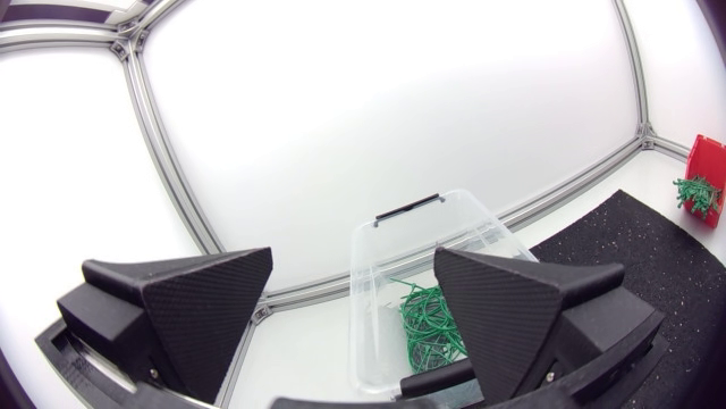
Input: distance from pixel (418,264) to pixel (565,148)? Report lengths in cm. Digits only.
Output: 46.7
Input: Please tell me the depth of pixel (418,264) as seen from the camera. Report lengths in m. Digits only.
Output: 0.505
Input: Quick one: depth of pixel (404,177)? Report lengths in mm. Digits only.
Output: 499
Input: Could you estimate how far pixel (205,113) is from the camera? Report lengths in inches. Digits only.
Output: 18.0
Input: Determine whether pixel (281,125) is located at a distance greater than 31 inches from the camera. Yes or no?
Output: No
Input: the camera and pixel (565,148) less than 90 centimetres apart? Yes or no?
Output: Yes
